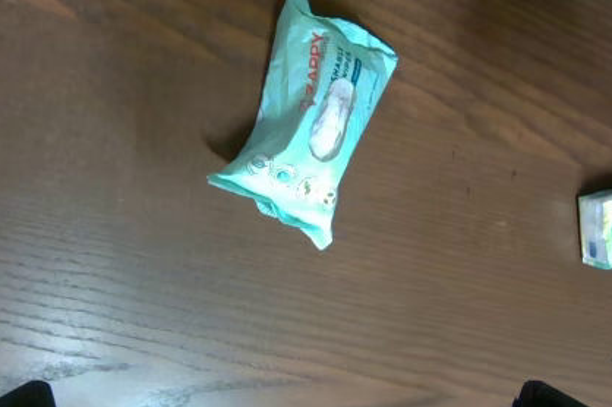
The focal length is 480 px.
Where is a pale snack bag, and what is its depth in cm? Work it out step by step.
Pixel: (333, 63)
Edges: (268, 214), (352, 23)
Size in pixels = sqrt((352 - 268)^2 + (214 - 23)^2) = 209 px
Real size ≈ 11.5 cm
Depth = focal length * real size / size in pixels = 480 * 11.5 / 209 = 26.4 cm
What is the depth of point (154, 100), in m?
0.262
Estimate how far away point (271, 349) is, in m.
0.301
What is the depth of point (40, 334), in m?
0.263
